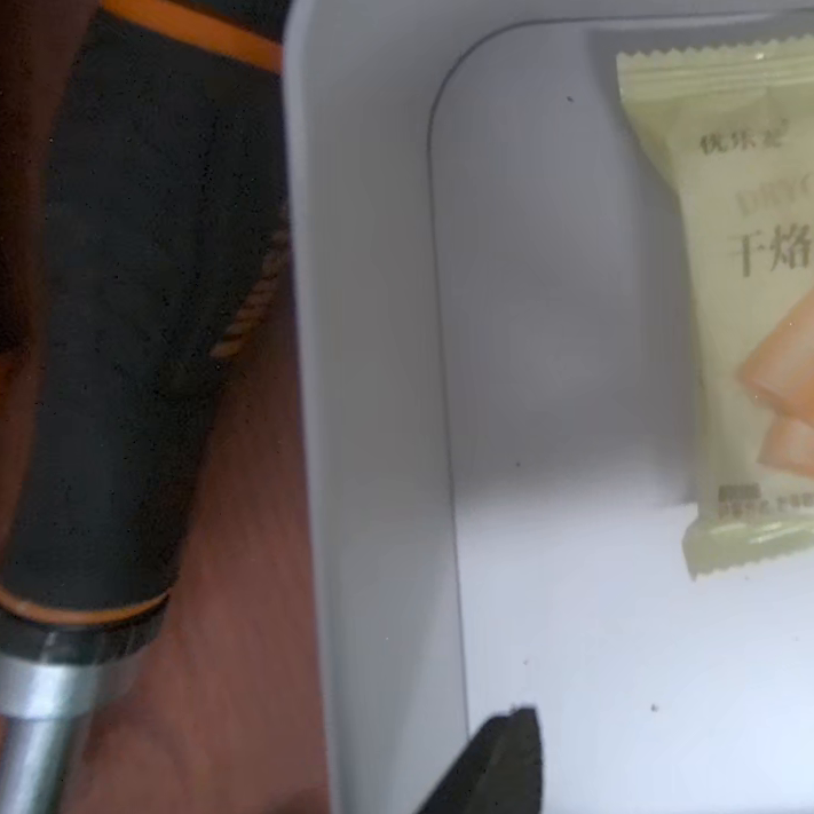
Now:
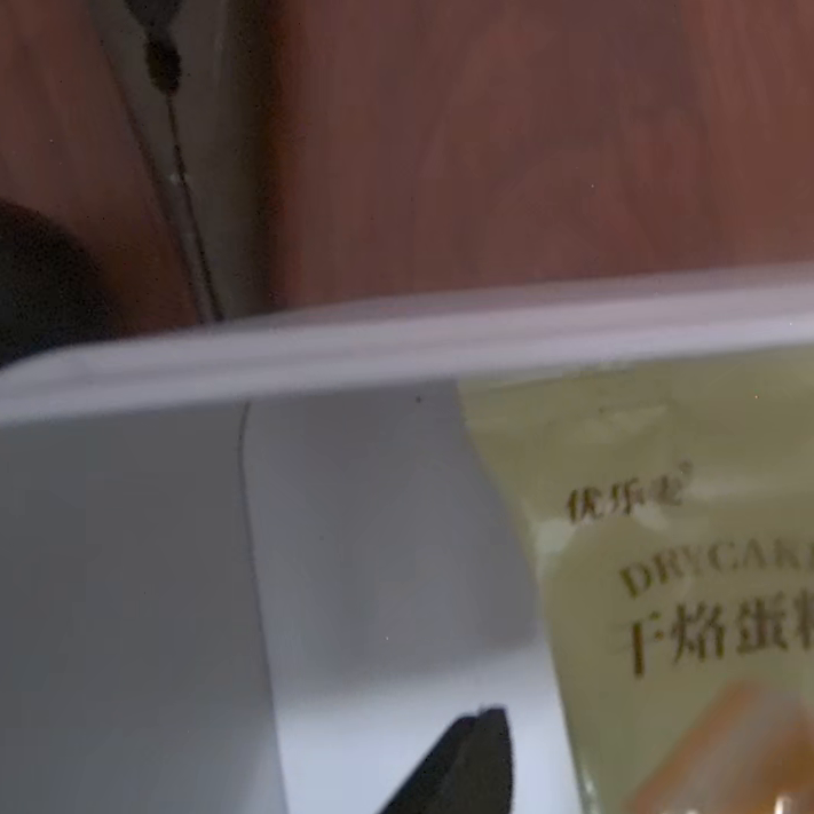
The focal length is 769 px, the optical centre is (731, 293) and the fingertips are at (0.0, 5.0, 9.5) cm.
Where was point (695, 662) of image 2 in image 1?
[787, 269]
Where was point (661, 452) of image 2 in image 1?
[765, 113]
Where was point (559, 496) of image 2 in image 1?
[694, 138]
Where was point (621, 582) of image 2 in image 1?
[736, 203]
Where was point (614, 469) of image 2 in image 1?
[732, 123]
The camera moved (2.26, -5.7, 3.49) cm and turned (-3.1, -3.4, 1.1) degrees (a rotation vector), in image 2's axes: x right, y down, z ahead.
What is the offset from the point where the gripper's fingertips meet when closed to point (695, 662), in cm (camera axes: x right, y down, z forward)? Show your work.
In image 1: (787, 269)
Lens distortion: small
Corrected for the turn = (787, 269) rotated by (3.1, 3.4, -1.1) degrees = (833, 225)
Parallax in y = 225 - 662 = -437 px
Pixels from centre = 225 - 293 = -68 px
Depth = (focal length · move down - pixels from centre · move ahead) / parallax = (769 · (-5.7) - (-68) · 3.49) / (-437) = (-4383.3 - (-237.32)) / (-437) = -4145.98 / (-437) = 9.5 cm
Right of the camera ≈ -0.4 cm
Down from the camera ≈ 4.3 cm
From the fingertips = (right, down, depth) - fingertips = (-0.4, 4.3, 9.5) - (0.0, 5.0, 9.5) = (-0.4, -0.7, 0.0) cm
Between the fingers? yes
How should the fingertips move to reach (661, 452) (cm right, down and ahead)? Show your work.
In image 1: (765, 113)
Lens distortion: small
Corrected for the turn = (765, 113) rotated by (3.1, 3.4, -1.1) degrees = (808, 67)
Parallax in y = 67 - 452 = -385 px
Pixels from centre = 67 - 293 = -226 px
Depth = (focal length · move down - pixels from centre · move ahead) / parallax = (769 · (-5.7) - (-226) · 3.49) / (-385) = (-4383.3 - (-788.74)) / (-385) = -3594.56 / (-385) = 9.3 cm
Right of the camera = (x - centre x) · depth / focal length = (661 - 731) · 9.3 / 769 = -0.8 cm
Down from the camera = (y - centre y) · depth / focal length = (452 - 293) · 9.3 / 769 = 1.9 cm
From the fingertips = (right, down, depth) - fingertips = (-0.8, 1.9, 9.3) - (0.0, 5.0, 9.5) = (-0.8, -3.1, -0.2) cm
Between the fingers? no
